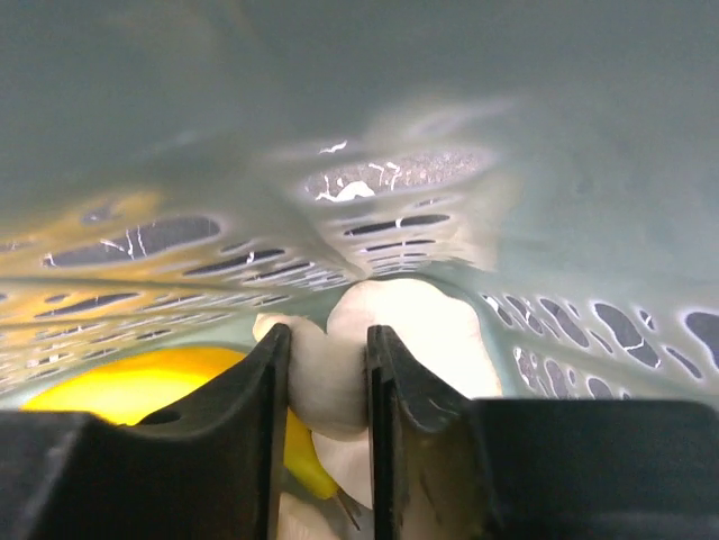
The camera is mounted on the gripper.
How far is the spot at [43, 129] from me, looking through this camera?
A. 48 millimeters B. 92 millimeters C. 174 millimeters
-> C
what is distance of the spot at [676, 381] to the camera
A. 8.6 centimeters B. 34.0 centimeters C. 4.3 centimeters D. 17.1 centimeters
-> D
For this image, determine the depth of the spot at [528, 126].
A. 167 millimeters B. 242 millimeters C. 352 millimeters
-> A
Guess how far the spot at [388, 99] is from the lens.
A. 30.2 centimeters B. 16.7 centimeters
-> B
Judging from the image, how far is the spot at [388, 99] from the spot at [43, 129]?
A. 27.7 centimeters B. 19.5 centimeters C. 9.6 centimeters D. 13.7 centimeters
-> D
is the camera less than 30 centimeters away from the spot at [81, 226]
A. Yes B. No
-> A
